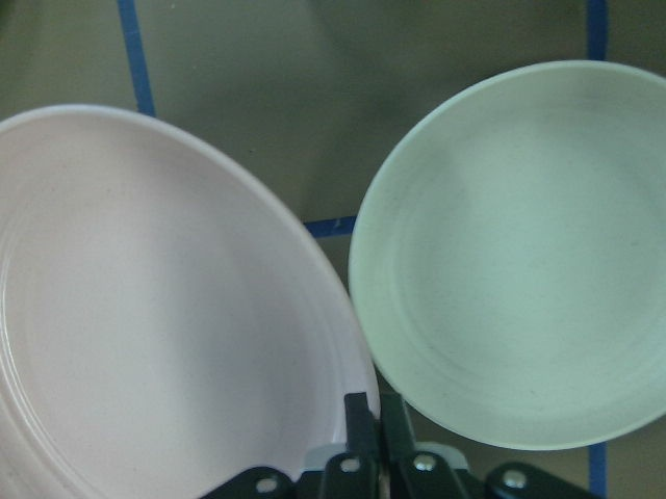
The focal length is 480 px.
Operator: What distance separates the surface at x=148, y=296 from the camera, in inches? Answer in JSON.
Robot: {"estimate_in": 7.7}
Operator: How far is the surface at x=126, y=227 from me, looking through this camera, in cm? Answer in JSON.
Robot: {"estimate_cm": 18.7}
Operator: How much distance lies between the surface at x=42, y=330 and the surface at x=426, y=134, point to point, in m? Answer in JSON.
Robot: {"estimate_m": 0.193}
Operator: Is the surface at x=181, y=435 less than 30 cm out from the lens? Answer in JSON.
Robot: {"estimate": true}
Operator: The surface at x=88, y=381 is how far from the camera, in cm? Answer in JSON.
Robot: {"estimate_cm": 21.2}
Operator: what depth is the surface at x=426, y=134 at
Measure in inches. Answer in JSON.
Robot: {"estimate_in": 9.0}
